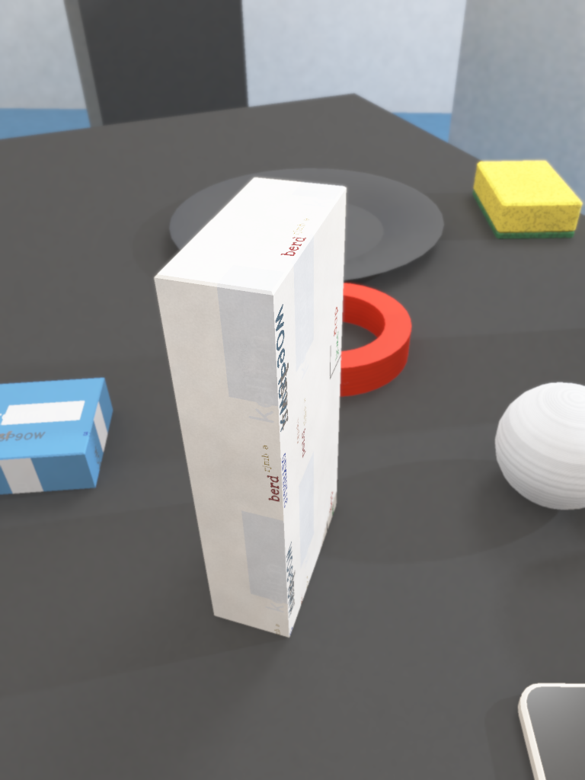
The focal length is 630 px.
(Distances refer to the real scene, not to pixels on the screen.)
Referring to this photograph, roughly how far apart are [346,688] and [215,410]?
143 millimetres

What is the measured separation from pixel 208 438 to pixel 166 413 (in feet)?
0.654

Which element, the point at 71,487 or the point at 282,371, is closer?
the point at 282,371

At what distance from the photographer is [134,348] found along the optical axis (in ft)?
1.553

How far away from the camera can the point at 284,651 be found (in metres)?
0.284

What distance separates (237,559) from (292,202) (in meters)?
0.144

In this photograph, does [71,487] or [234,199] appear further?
[71,487]

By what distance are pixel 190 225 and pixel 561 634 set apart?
18.71 inches

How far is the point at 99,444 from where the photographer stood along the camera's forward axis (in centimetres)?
37.8

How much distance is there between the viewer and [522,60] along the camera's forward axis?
5.008 ft

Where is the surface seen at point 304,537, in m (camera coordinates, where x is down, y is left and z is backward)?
(0.065, -0.005, -0.280)

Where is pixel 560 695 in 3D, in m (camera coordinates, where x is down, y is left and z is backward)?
(0.125, -0.109, -0.258)

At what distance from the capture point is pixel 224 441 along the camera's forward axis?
221 mm

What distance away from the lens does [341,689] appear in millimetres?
270

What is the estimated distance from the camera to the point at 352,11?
3338mm

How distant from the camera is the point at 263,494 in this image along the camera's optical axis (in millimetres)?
232

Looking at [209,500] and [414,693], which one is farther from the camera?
[414,693]
